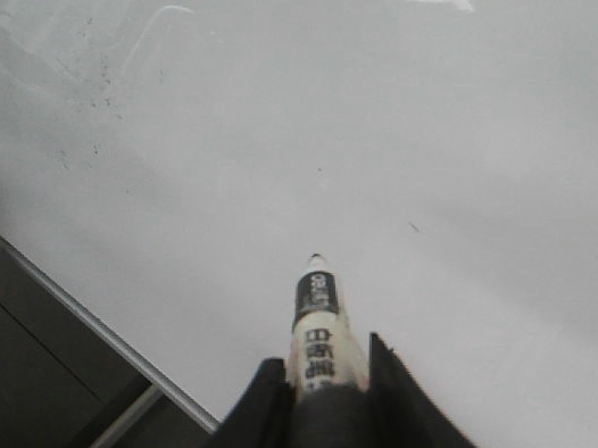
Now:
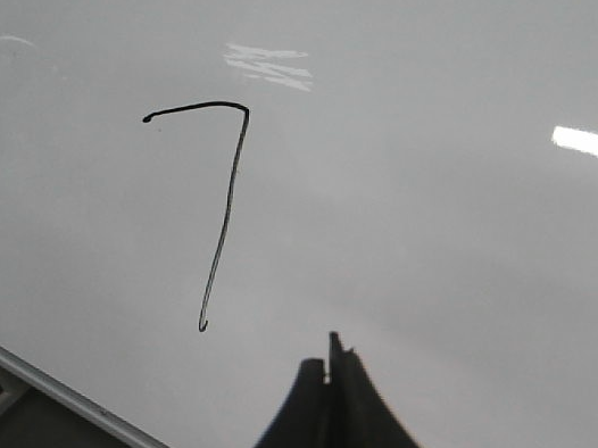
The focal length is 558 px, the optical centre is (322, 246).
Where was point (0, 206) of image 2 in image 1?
[156, 240]
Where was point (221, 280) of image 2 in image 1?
hidden
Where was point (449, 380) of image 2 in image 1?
out of view
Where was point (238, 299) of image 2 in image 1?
hidden
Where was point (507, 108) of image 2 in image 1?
out of view
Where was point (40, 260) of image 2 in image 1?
[196, 300]
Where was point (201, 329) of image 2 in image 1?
hidden
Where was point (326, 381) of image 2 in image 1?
on the gripper
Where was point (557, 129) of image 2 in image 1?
out of view
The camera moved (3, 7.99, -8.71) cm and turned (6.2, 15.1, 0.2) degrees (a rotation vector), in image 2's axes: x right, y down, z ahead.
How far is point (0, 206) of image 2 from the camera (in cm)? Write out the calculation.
Match in image 1: (156, 240)
Lens distortion: small
Corrected for the turn = (156, 240) rotated by (-6.2, -15.1, -0.2) degrees = (-24, 305)
Parallax in y = 305 - 206 = 99 px
Pixels from centre = 305 - 246 = 59 px
Depth = (focal length * move down - pixels from centre * move ahead) / parallax = (558 * 7.99 - 59 * (-8.71)) / 99 = (4458.42 - (-513.89)) / 99 = 4972.31 / 99 = 50.2 cm
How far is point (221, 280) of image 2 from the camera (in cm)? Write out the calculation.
Match in image 1: hidden, so can't triangulate
Estimated depth ≈ 42.1 cm
